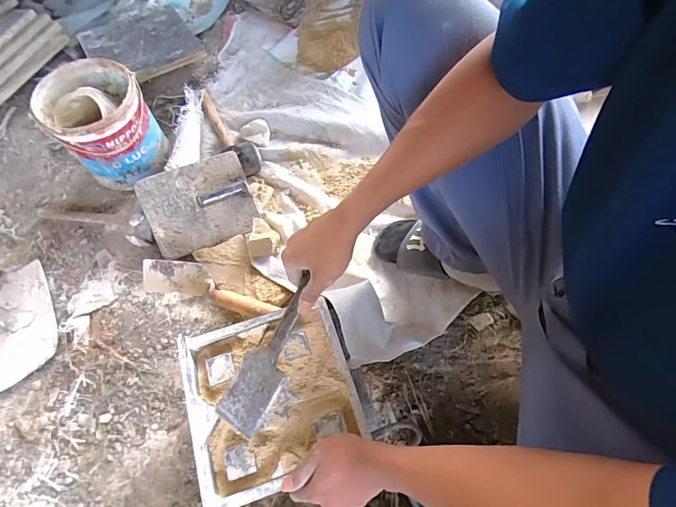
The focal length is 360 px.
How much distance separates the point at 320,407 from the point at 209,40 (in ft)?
3.146

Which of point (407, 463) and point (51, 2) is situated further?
point (51, 2)

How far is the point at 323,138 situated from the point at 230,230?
0.308 m

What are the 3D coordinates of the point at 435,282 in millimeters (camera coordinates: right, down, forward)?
(190, 56, 709)

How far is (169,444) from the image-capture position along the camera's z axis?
0.600 m

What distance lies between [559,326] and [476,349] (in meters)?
0.261

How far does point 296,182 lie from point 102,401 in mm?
548

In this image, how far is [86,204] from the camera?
0.788 m

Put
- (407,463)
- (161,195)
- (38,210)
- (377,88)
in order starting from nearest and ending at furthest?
(407,463) < (377,88) < (161,195) < (38,210)

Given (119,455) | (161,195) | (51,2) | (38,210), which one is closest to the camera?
(119,455)

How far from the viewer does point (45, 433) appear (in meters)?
0.599

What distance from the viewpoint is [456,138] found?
0.380 meters

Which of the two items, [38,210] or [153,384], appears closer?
[153,384]

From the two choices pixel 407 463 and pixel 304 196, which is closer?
pixel 407 463

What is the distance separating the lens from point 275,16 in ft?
3.305

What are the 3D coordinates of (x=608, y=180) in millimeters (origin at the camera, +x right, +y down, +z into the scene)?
(211, -57, 289)

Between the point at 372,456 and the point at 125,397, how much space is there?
45.6cm

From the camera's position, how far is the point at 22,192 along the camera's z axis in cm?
80.3

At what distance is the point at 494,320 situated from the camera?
0.643 metres

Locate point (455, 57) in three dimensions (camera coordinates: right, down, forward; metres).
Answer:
(0.131, -0.219, 0.408)

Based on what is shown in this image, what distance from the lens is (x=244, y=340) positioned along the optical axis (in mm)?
536

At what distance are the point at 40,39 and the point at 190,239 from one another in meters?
0.637

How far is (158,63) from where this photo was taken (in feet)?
2.761
